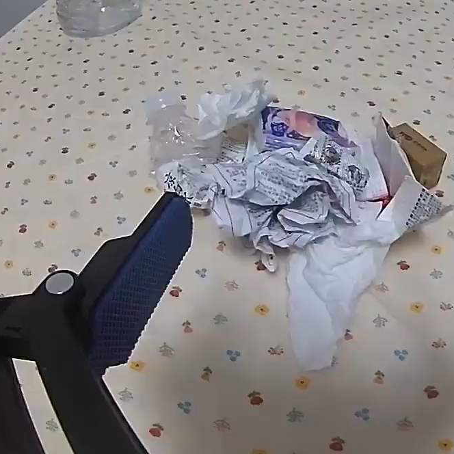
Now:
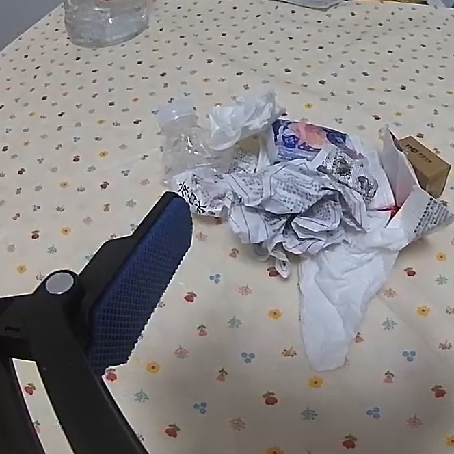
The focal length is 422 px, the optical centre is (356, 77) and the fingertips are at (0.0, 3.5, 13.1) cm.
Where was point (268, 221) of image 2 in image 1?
[253, 214]
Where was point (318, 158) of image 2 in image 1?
[306, 147]
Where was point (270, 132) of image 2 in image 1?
[259, 120]
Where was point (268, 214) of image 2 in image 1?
[253, 206]
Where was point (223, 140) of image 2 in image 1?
[209, 129]
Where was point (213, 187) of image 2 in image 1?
[199, 178]
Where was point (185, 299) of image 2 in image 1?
[171, 294]
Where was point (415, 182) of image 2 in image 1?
[408, 172]
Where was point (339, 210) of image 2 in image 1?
[327, 202]
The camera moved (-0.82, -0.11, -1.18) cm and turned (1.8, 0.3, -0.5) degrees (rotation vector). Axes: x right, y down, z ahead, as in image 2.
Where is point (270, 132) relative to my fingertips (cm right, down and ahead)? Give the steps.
Match in image 1: (259, 120)
Lens distortion: too large to triangulate
Depth by eye ≈ 30.4 cm
Right of the camera ≈ -6.4 cm
Down from the camera ≈ 4.0 cm
From the fingertips = (right, down, depth) - fingertips = (-6.4, 4.0, 30.4) - (0.0, 3.5, 13.1) = (-6.4, 0.5, 17.3) cm
Between the fingers? no
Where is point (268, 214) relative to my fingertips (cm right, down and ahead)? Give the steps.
Match in image 1: (253, 206)
Lens distortion: small
Without the rotation = (253, 206) rotated by (-1.8, -0.3, 0.5) degrees = (248, 220)
Shift in x = 248 - 268 = -20 px
Pixels from centre = 248 - 356 = -108 px
Depth = (focal length × move right - pixels from centre × move ahead) / shift = (422 × (-0.82) - (-108) × (-1.18)) / (-20) = (-346.04 - 127.44) / (-20) = -473.48 / (-20) = 23.7 cm
Right of the camera ≈ -5.2 cm
Down from the camera ≈ 8.1 cm
From the fingertips = (right, down, depth) - fingertips = (-5.2, 8.1, 23.7) - (0.0, 3.5, 13.1) = (-5.2, 4.6, 10.6) cm
Between the fingers? no
